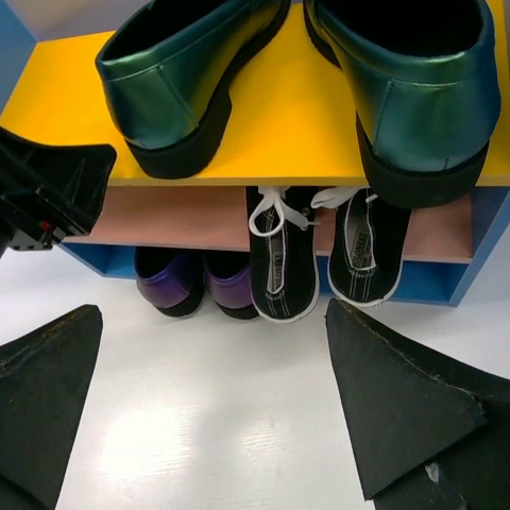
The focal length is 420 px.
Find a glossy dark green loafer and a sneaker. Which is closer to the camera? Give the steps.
Glossy dark green loafer: at (169, 66), depth ~ 27.3 cm
Sneaker: at (285, 278), depth ~ 36.0 cm
Comparison: 27.3 < 36.0
Closer to the camera: glossy dark green loafer
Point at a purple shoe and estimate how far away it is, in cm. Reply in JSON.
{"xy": [169, 275], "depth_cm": 51.0}
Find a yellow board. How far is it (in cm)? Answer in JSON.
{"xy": [290, 133], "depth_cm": 33.2}
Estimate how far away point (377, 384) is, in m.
0.100
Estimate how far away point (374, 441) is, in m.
0.103
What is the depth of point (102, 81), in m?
0.281
